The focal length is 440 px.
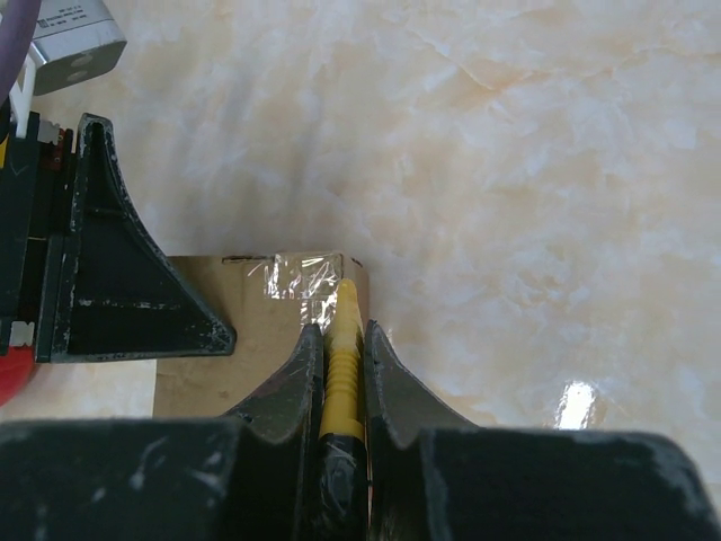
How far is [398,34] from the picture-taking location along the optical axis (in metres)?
0.294

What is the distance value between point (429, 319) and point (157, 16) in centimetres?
30.6

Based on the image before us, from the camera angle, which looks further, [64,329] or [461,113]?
[461,113]

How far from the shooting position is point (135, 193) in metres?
0.317

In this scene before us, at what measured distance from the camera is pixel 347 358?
0.395 feet

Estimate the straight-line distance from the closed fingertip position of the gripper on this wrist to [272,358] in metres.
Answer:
0.085

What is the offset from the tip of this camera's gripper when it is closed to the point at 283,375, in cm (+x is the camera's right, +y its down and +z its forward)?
(-1.4, 0.3, -5.0)

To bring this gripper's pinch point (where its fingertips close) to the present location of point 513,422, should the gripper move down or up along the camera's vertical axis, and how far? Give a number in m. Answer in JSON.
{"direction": "down", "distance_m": 0.064}

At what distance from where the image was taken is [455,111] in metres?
0.280

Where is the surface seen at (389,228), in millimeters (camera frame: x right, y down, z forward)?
(18, -29, 278)

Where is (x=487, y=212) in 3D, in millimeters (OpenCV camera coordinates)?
(77, -38, 268)

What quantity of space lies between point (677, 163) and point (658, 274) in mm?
65

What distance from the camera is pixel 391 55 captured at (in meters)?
0.293

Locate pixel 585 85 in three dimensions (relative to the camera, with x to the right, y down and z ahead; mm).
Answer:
(137, -115, 267)

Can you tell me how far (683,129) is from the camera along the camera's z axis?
253 mm

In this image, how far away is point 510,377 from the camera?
0.254 m

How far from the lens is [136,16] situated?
0.337 meters

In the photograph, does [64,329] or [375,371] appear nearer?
[375,371]

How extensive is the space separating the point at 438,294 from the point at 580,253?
0.085 metres

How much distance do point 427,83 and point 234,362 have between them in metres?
0.209

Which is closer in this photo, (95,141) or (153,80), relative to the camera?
(95,141)

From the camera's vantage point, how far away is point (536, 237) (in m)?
0.261

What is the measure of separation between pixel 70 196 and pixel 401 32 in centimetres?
22.8

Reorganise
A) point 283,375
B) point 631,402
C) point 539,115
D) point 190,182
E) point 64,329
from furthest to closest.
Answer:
point 190,182
point 539,115
point 631,402
point 64,329
point 283,375

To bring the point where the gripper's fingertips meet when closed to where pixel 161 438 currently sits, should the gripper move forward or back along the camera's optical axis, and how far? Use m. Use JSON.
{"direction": "back", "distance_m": 0.116}

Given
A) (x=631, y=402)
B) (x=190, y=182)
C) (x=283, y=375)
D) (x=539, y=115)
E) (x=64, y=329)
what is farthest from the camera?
(x=190, y=182)

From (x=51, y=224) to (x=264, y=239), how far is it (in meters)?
0.133
